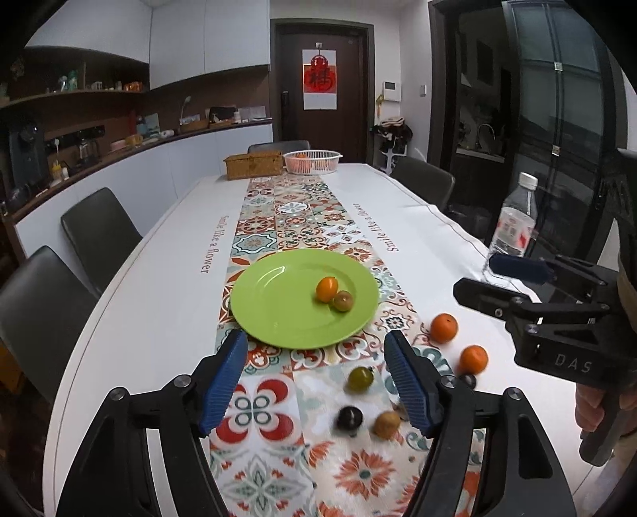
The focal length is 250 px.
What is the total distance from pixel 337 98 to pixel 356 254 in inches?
87.93

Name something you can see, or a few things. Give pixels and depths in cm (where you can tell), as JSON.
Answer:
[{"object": "green plate", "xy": [279, 310], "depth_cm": 34.1}, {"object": "white basket", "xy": [313, 161], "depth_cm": 94.3}, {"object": "clear water bottle", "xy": [512, 227]}, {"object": "small orange fruit", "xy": [327, 288], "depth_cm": 34.7}, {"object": "brown-green fruit", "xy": [342, 300], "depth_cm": 32.8}, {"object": "wicker box", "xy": [254, 165], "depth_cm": 96.2}]

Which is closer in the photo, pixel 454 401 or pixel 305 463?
pixel 454 401

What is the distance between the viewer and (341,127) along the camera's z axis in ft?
7.025

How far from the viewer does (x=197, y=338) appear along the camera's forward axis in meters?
0.303

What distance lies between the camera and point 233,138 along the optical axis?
165.3 centimetres

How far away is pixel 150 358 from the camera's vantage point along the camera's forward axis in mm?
267

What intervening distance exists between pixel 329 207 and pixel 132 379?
23.94 inches

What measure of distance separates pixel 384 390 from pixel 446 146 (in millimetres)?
2043

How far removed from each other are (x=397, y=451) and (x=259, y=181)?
0.981 metres

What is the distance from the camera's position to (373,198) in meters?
0.737

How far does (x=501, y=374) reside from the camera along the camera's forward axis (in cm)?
23.2

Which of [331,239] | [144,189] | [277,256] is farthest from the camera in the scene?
[144,189]

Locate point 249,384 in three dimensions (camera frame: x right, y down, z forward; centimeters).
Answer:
(-7.5, 13.0, 25.0)

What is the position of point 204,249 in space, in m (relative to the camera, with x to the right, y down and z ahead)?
(-0.244, -0.046, 0.499)

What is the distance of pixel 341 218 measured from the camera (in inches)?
23.83

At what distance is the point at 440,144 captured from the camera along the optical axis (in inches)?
62.84
